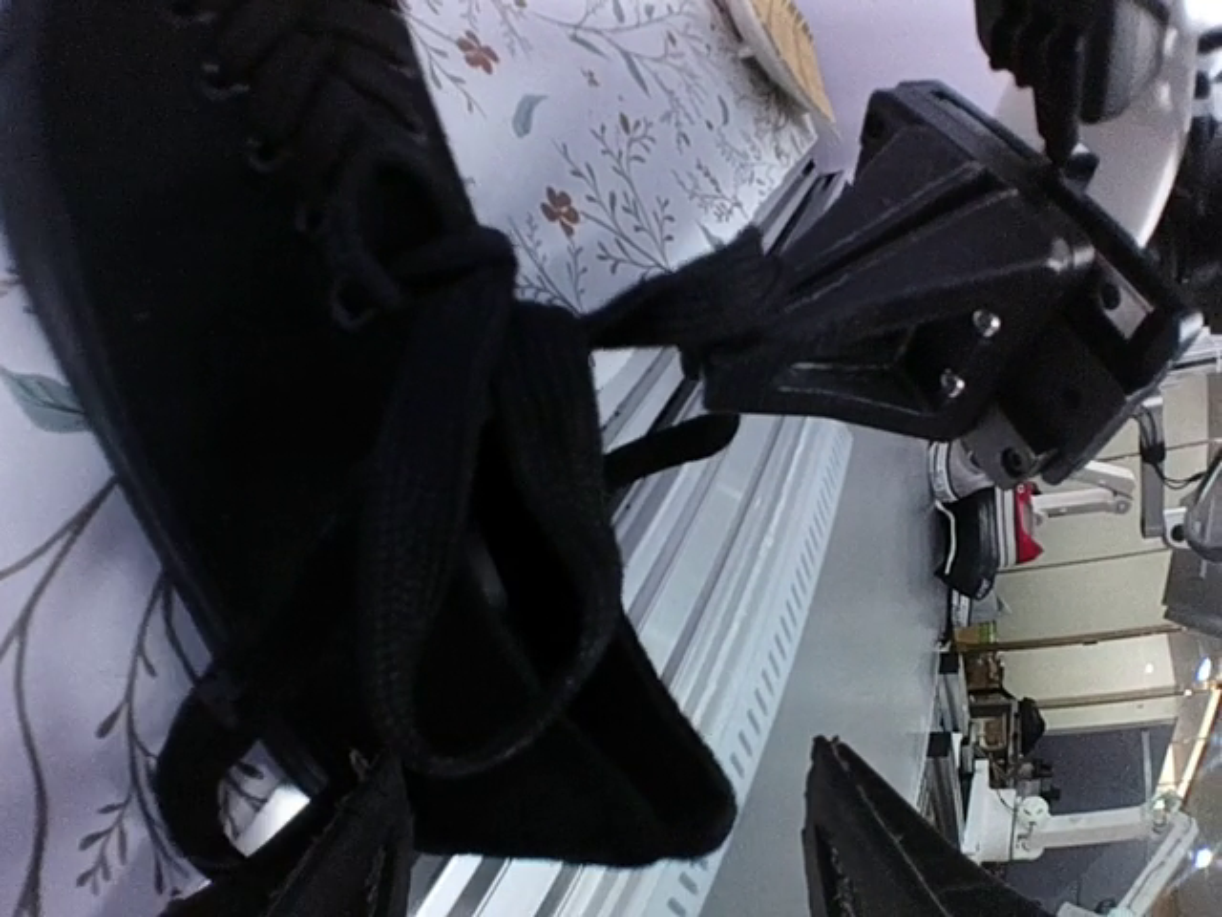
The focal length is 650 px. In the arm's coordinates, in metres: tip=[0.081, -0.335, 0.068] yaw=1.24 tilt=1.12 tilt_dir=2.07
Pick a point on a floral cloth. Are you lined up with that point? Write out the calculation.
Floral cloth: at (617, 138)
Where the gripper would land if lowered vertically: (607, 779)
Gap right in the picture ≈ 0.084 m
Gap up in the picture ≈ 0.218 m
Picture right, in the arm's axes = (cos(yaw), sin(yaw)) = (cos(1.24), sin(1.24)) = (0.325, 0.946)
Picture up, in the arm's axes = (-sin(yaw), cos(yaw)) = (-0.946, 0.325)
Move = gap right · picture right + gap up · picture up = 0.084 · (0.325, 0.946) + 0.218 · (-0.946, 0.325) = (-0.179, 0.150) m
New position = tip + move = (0.081, -0.335) + (-0.179, 0.150) = (-0.098, -0.185) m
Distance to move = √((-0.179)² + 0.150²) = 0.234 m
Lined up (within 0.02 m)? 0.234 ≥ 0.02, so no
